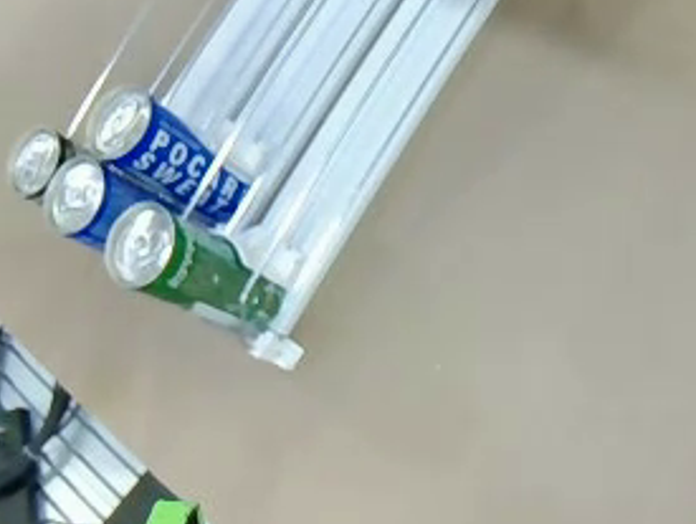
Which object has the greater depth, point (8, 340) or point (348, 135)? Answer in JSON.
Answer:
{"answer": "point (8, 340)"}
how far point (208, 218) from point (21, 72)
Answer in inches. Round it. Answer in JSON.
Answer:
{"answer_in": 14}
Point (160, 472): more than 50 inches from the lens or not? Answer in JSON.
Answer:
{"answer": false}
